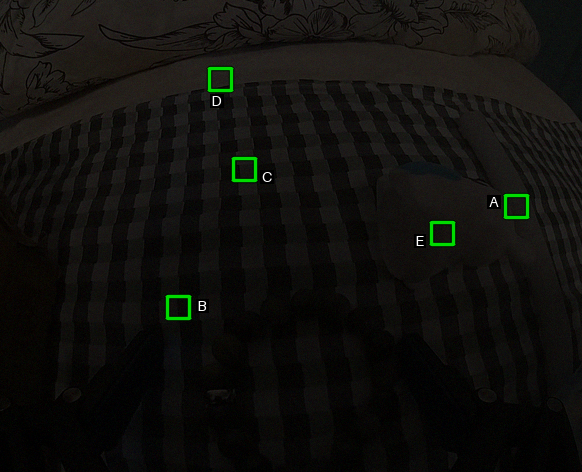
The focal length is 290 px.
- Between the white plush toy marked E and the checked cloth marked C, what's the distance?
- 101 mm
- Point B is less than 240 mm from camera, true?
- yes
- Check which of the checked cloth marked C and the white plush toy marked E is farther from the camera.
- the checked cloth
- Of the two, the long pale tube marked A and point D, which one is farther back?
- point D
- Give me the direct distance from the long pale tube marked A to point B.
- 190 mm
